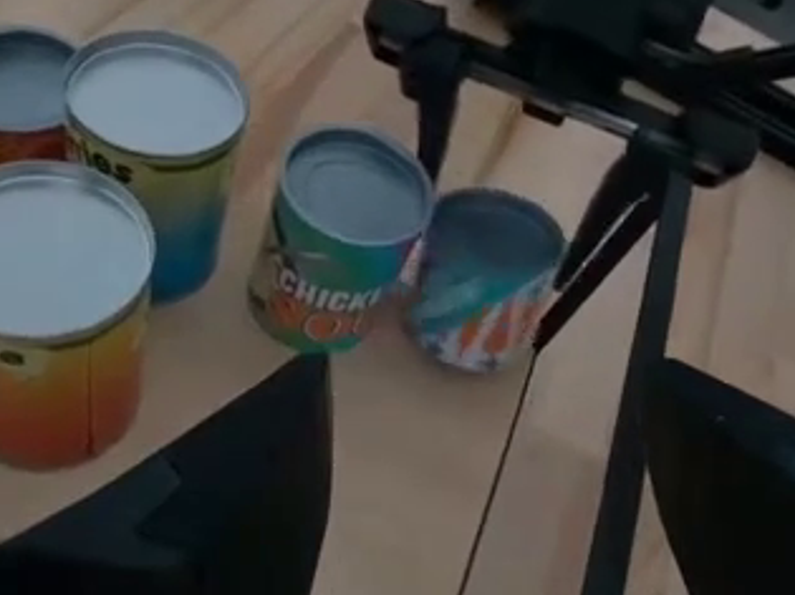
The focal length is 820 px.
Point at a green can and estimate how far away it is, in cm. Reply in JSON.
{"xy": [352, 210], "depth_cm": 33.0}
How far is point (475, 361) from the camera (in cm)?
40.3
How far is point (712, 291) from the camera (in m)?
0.559
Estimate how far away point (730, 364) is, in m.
0.521
